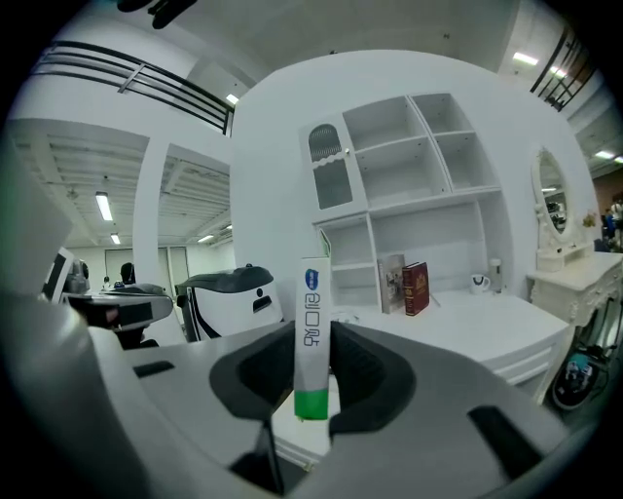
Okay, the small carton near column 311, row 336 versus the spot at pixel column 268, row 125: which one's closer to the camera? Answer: the small carton near column 311, row 336
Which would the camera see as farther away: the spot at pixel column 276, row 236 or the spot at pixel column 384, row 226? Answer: the spot at pixel column 276, row 236
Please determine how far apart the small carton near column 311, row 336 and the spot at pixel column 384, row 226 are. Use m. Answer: approximately 0.922 m
